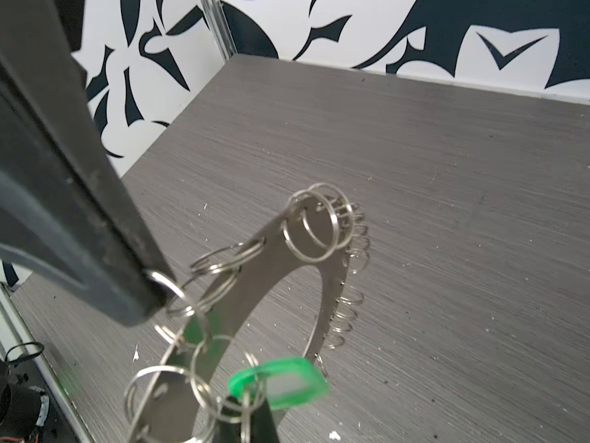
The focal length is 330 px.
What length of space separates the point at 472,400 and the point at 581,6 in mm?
465

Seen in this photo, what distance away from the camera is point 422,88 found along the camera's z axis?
606 millimetres

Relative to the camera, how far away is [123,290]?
0.066 m

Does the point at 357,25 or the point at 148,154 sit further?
the point at 148,154

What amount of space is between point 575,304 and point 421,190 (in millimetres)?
194

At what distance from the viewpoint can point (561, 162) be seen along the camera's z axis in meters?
0.474

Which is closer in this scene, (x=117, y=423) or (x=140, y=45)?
(x=117, y=423)

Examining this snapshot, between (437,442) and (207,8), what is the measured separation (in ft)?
2.865

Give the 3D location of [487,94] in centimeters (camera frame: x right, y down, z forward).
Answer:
(28.8, -18.4, 56.5)

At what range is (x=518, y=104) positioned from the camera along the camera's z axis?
541 millimetres

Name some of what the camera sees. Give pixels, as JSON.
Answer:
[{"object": "green tag", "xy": [280, 382]}]

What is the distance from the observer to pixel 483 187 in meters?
0.476

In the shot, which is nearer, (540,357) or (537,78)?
(540,357)

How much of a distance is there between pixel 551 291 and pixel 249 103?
1.855 feet

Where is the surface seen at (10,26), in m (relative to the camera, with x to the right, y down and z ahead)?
(-0.054, -0.035, 0.056)

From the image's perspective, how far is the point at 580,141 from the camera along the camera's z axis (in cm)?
48.5

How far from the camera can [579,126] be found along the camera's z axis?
499mm

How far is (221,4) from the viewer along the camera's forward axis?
0.777 metres
